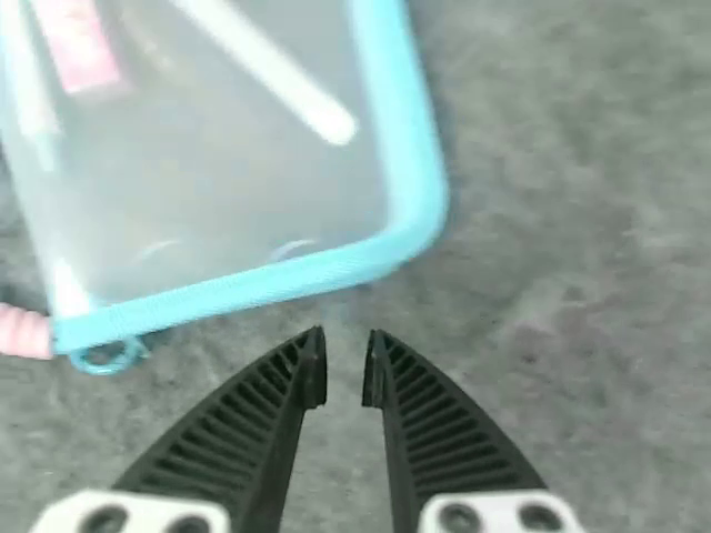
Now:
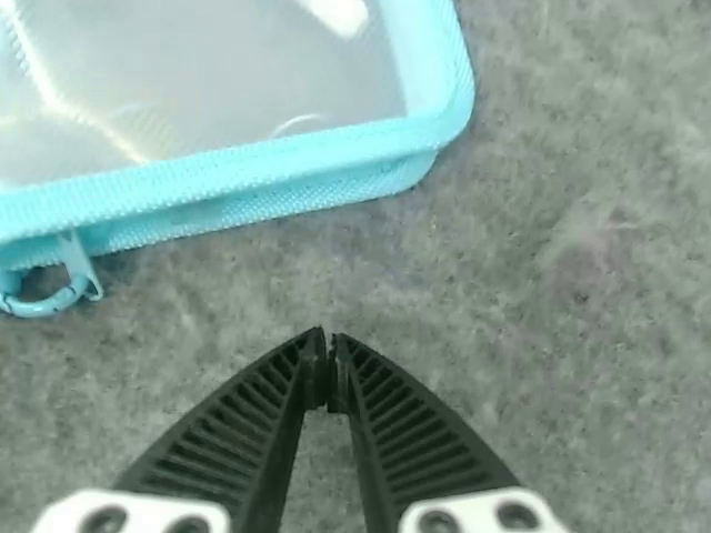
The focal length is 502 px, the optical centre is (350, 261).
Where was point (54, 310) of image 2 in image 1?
[116, 366]
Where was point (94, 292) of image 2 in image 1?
[144, 353]
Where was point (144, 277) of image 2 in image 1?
[179, 339]
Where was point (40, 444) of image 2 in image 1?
[113, 453]
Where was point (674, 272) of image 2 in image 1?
[618, 338]
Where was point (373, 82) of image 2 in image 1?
[366, 171]
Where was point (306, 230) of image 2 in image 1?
[304, 301]
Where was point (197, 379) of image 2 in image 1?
hidden
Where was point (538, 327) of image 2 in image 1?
[490, 380]
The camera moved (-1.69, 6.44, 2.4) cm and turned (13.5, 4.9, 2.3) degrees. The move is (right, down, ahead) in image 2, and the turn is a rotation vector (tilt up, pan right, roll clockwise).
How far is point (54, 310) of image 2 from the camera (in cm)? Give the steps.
In image 1: (116, 366)
Lens distortion: small
Corrected for the turn = (116, 366) rotated by (-13.5, -4.9, -2.3) degrees = (45, 519)
Shift in y = 519 - 310 = 209 px
Pixels from centre = 519 - 261 = 258 px
Depth = (focal length × move down - pixels from centre × move ahead) / shift = (502 × 6.44 - 258 × 2.4) / 209 = (3232.88 - 619.2) / 209 = 2613.68 / 209 = 12.5 cm
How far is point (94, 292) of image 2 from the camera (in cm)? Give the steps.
In image 1: (144, 353)
Lens distortion: small
Corrected for the turn = (144, 353) rotated by (-13.5, -4.9, -2.3) degrees = (80, 501)
Shift in y = 501 - 292 = 209 px
Pixels from centre = 501 - 261 = 240 px
Depth = (focal length × move down - pixels from centre × move ahead) / shift = (502 × 6.44 - 240 × 2.4) / 209 = (3232.88 - 576) / 209 = 2656.88 / 209 = 12.7 cm
